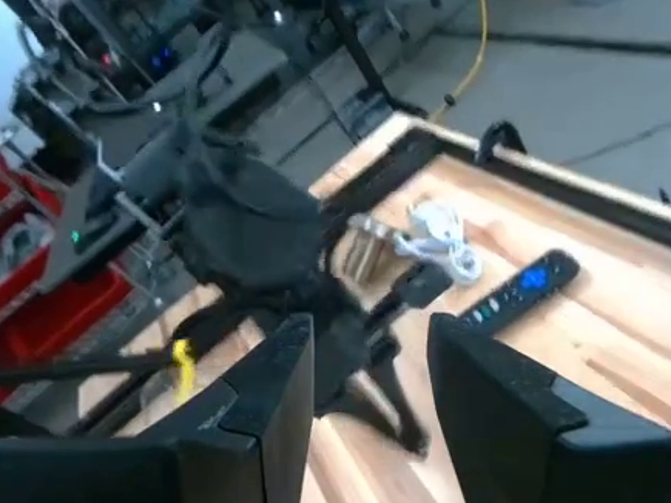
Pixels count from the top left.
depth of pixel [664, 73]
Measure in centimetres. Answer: Estimated at 191.1 centimetres.
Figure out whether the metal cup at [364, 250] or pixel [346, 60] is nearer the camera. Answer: Should be the metal cup at [364, 250].
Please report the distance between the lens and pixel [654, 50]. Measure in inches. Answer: Its depth is about 79.9 inches.
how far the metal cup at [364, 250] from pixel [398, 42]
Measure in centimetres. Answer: About 310.2 centimetres apart.
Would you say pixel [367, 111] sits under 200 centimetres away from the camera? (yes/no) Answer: No.
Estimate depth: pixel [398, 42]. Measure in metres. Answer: Looks like 3.382 metres.
